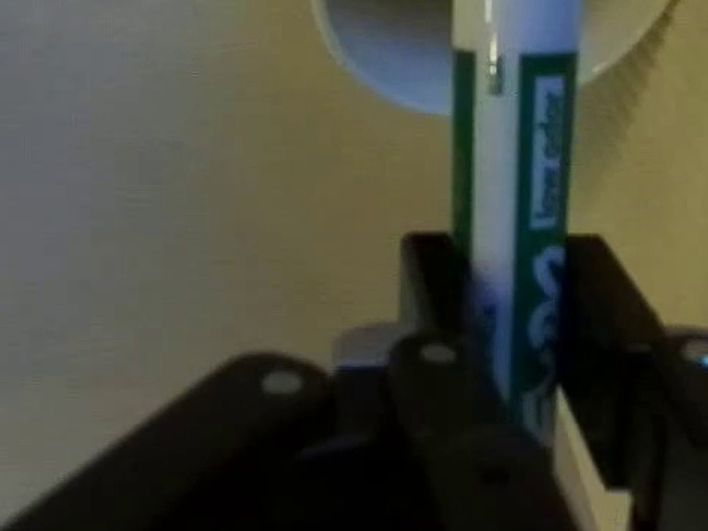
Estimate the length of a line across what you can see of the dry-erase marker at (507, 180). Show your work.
True size ≈ 1.7 cm
Endpoints: (453, 180), (568, 182)
Apparent size = √((568 - 453)² + (182 - 180)²) = 115 px
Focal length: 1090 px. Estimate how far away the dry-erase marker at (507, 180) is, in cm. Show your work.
Distance = focal length · true size / apparent size = 1090 · 1.7 / 115 = 16.1 cm
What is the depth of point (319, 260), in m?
0.434
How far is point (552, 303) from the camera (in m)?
0.157
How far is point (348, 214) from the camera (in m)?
0.420
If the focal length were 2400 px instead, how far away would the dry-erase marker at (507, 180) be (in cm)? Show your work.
Distance = focal length · true size / apparent size = 2400 · 1.7 / 115 = 35.5 cm
